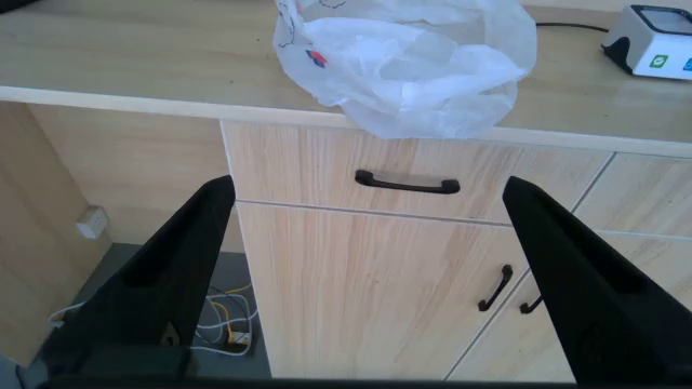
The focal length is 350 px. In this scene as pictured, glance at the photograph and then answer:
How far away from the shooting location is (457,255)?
1.750 ft

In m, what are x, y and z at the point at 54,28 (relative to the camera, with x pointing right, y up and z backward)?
(-0.412, 0.250, -0.496)

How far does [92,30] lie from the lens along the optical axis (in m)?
0.501

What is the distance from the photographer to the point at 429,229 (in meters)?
0.496

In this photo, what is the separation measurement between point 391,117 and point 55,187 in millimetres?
1125

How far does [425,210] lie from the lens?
1.543ft

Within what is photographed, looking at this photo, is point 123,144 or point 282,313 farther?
point 123,144

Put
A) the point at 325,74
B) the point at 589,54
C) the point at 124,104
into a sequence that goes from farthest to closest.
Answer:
the point at 589,54 > the point at 124,104 > the point at 325,74

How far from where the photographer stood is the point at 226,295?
3.871 feet

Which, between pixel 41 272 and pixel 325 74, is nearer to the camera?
pixel 325 74

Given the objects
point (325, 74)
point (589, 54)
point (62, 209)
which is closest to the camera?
point (325, 74)

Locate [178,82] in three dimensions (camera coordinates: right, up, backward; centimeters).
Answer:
(-19.3, 14.2, -41.0)

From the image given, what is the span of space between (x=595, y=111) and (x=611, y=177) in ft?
0.265

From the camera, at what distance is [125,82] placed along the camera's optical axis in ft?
1.334

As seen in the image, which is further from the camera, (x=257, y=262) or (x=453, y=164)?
(x=257, y=262)

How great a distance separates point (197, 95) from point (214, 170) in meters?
0.668

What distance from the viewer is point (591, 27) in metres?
0.605

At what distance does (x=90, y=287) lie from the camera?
1.237 meters

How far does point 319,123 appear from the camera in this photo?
385 mm

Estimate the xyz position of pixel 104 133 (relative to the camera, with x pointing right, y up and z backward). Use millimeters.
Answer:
(-646, 190, -943)

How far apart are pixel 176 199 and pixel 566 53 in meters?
1.079

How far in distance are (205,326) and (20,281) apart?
1.758 feet

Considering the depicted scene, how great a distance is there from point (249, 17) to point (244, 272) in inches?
35.12
